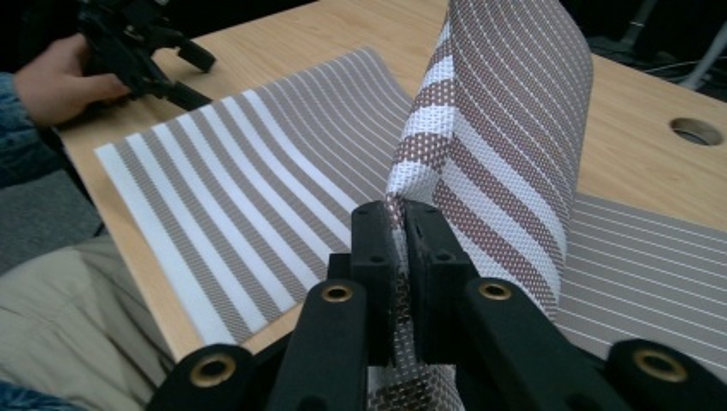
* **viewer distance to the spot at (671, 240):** 294 millimetres
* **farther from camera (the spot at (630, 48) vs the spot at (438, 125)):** The spot at (630, 48)
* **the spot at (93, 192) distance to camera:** 333 millimetres
